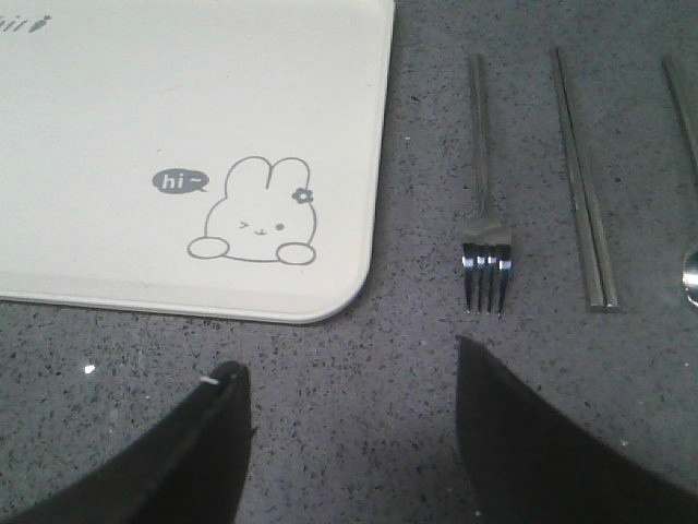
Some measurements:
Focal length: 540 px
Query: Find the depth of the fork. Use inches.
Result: Roughly 11.1 in.
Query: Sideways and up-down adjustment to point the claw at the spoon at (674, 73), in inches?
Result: 7.9 in right and 2.2 in up should do it.
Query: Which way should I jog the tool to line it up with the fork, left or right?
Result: right
